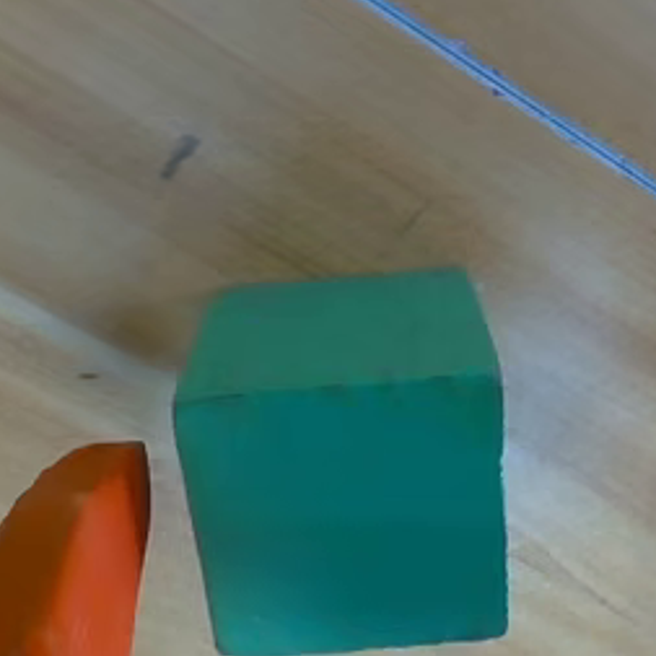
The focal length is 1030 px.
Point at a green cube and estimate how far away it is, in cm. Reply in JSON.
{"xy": [340, 408], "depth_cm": 12.4}
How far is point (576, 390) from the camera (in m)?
0.168
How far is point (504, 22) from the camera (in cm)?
14.2
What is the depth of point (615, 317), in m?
0.162
